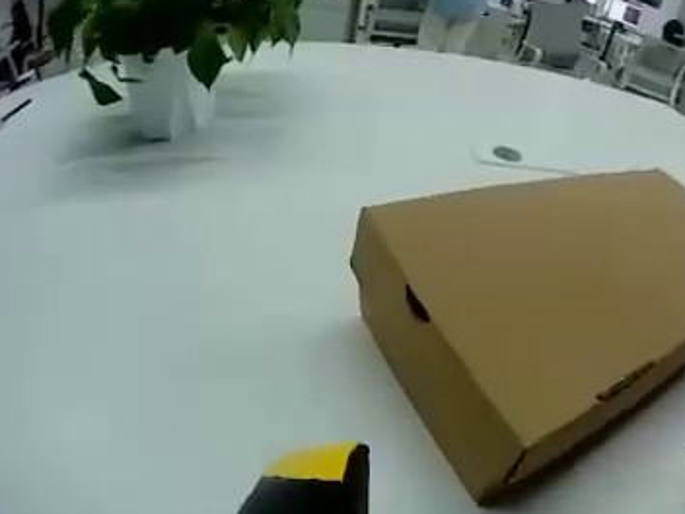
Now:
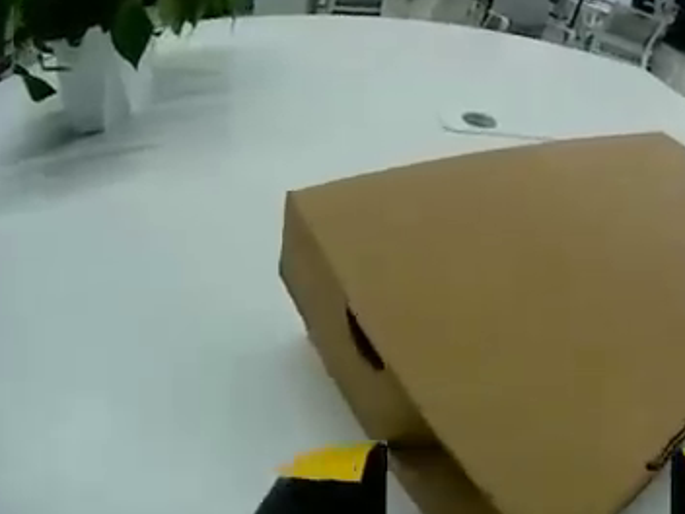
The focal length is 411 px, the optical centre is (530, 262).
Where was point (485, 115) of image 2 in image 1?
[513, 150]
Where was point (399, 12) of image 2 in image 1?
[436, 41]
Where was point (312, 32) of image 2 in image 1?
[360, 62]
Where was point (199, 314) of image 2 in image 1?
[271, 298]
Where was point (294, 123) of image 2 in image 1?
[347, 149]
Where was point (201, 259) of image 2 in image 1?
[272, 256]
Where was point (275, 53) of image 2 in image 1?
[325, 81]
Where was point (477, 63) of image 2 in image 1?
[509, 98]
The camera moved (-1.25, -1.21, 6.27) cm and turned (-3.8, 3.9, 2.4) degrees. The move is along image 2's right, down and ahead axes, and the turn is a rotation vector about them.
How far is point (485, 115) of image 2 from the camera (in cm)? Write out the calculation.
Same point in image 1: (513, 150)
Lens distortion: small
Corrected for the turn = (513, 150) rotated by (3.8, -3.9, -2.4) degrees = (479, 121)
Parallax in x = 479 - 485 = -6 px, too small to triangulate
Estimated depth ≈ 46.4 cm
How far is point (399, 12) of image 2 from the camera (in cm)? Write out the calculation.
Same point in image 1: (436, 41)
Lens distortion: too large to triangulate
Estimated depth ≈ 219.2 cm
